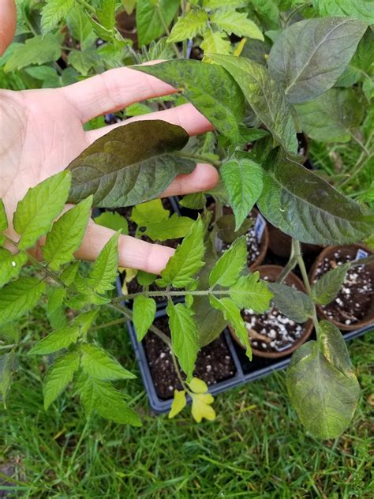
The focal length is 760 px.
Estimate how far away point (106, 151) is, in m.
0.44
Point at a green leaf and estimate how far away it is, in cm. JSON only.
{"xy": [129, 164], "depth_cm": 44.9}
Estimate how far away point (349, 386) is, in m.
0.50
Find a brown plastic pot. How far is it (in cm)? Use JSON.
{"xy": [307, 325], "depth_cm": 63.2}
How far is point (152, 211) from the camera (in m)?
0.56
